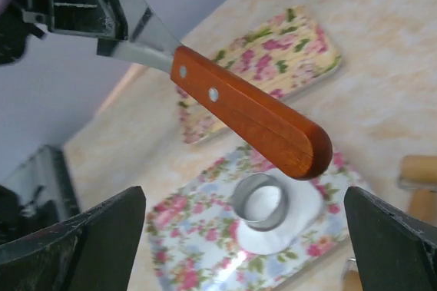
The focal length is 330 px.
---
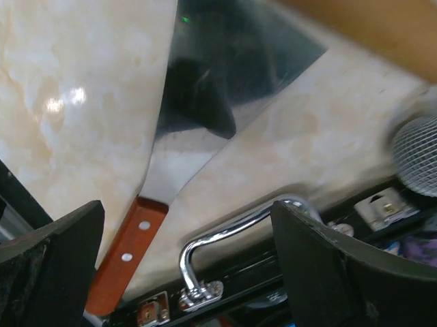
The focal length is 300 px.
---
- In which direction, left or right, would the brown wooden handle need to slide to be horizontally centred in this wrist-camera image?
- right
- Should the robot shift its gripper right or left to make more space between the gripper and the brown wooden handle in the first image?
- left
